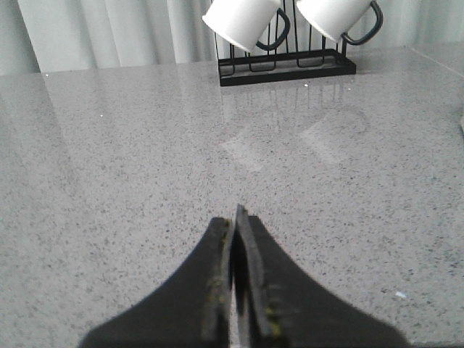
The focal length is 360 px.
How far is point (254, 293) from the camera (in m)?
0.070
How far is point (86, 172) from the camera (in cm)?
36.6
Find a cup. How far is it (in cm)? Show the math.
Pixel: (332, 17)
Edges: (309, 22), (382, 22)
Size in pixels = 382 − 309 = 73 px
Real size ≈ 10.2 cm
Depth = focal length × real size / size in pixels = 360 × 10.2 / 73 = 50.3 cm
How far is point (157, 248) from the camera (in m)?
0.262
